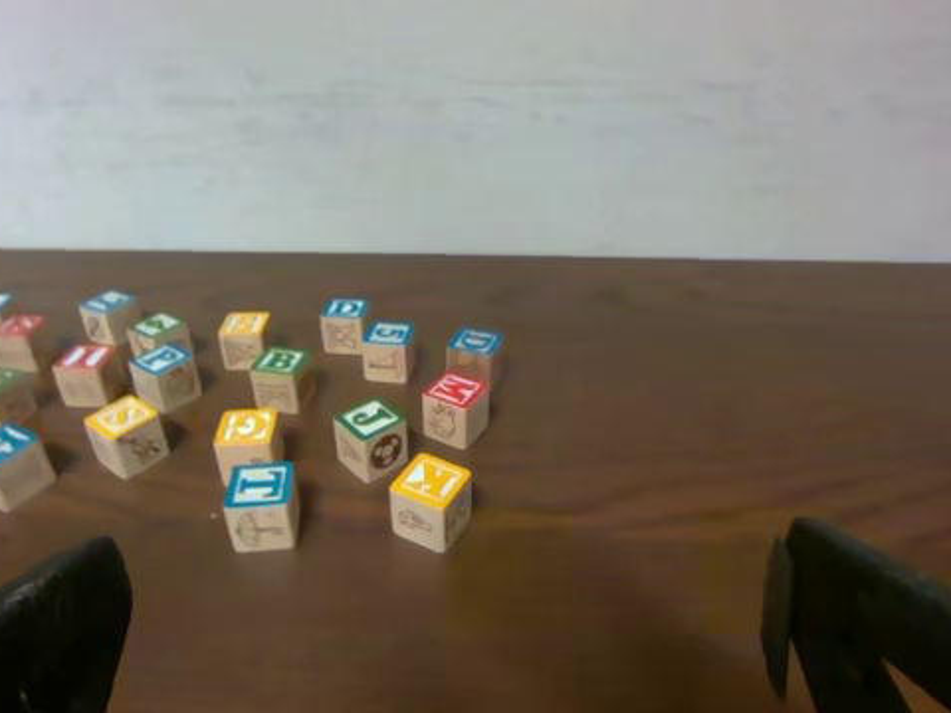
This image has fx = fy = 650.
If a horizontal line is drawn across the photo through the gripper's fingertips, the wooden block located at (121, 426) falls above it.
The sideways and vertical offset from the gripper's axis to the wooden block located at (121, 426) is 175 mm left and 110 mm down.
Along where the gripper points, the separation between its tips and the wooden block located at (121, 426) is 228 mm.
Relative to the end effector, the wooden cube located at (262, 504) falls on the left.
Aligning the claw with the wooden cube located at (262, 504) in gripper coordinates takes 83 mm left and 116 mm down.
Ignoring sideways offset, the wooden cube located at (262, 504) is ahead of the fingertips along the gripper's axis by 169 mm.
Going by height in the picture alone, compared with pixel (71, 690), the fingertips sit higher.
